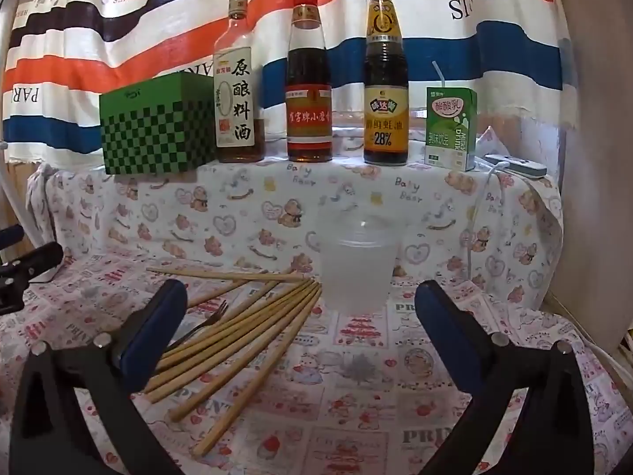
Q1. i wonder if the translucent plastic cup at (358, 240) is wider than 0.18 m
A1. no

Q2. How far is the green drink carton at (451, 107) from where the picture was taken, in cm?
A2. That's 29.0 cm.

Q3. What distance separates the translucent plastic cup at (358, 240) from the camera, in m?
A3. Roughly 0.237 m.

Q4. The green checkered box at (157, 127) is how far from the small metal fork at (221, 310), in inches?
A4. It comes to 9.6 in.

